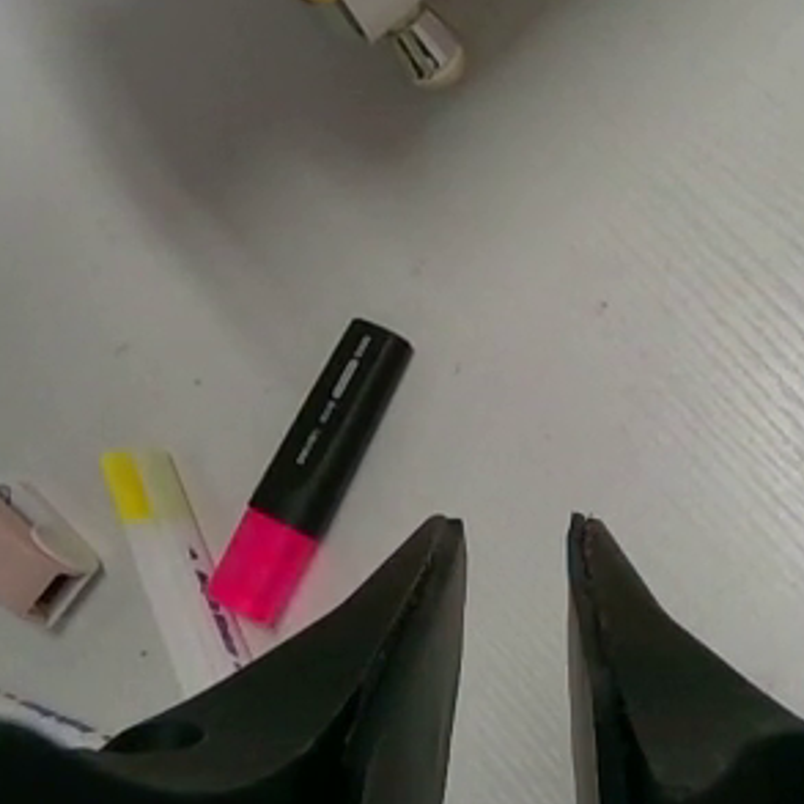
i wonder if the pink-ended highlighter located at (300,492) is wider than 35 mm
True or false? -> false
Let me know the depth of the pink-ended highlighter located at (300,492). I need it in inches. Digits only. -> 13.8
